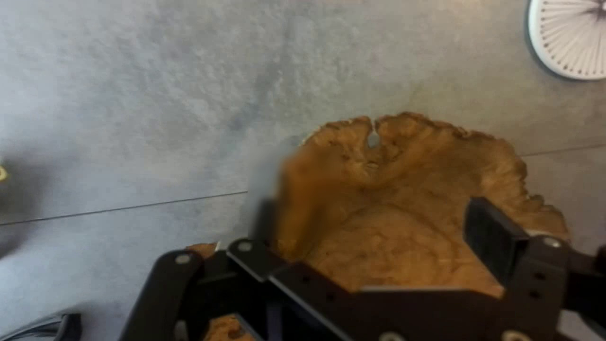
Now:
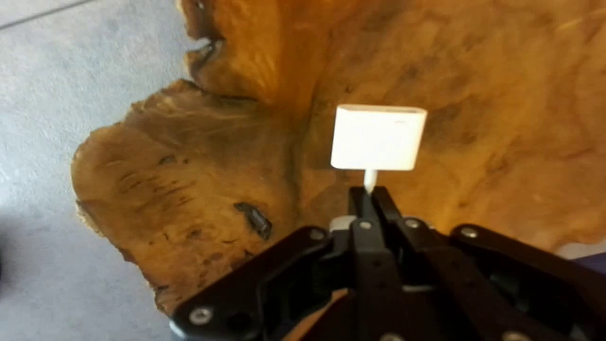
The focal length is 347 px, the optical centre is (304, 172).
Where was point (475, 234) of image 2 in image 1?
on the gripper
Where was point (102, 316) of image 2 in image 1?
out of view
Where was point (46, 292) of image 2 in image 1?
out of view
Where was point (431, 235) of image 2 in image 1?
on the gripper
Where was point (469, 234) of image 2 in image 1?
on the gripper
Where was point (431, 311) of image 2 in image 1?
on the gripper
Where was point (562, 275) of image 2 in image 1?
on the gripper
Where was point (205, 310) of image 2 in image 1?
on the gripper
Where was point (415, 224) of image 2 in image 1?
on the gripper
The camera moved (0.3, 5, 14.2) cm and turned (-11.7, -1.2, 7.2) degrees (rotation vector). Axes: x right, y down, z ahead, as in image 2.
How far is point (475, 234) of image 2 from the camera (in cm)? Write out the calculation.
Match in image 1: it moves with the camera, so can't triangulate
Estimated depth ~ 11.9 cm
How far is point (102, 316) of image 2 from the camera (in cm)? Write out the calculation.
Match in image 1: out of view, so can't triangulate
Estimated depth ~ 24.1 cm
